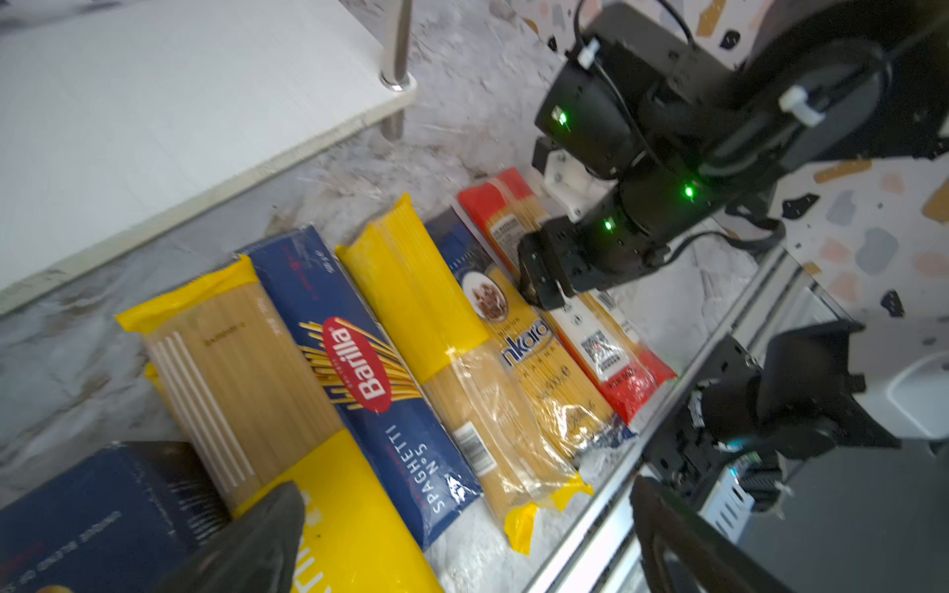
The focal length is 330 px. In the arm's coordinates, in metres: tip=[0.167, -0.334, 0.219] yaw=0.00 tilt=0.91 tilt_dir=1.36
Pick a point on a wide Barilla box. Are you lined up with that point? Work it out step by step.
Wide Barilla box: pixel (430, 483)
Where the gripper would land if lowered vertically: (409, 475)
Error right in the image ≈ 0.016 m
Error up in the image ≈ -0.005 m
Image right, in the arm's axes = (cos(yaw), sin(yaw)) = (cos(0.00), sin(0.00)) = (1.000, 0.000)
Image up, in the arm's axes = (-sin(yaw), cos(yaw)) = (0.000, 1.000)
Move = error right × image right + error up × image up = 0.016 × (1.000, 0.000) + (-0.005) × (0.000, 1.000) = (0.016, -0.005) m
Goal = tip + move = (0.167, -0.334) + (0.016, -0.005) = (0.183, -0.339) m
Length of the move = √(0.016² + (-0.005)²) = 0.017 m
Lined up (within 0.02 m)? 0.017 < 0.02, so yes
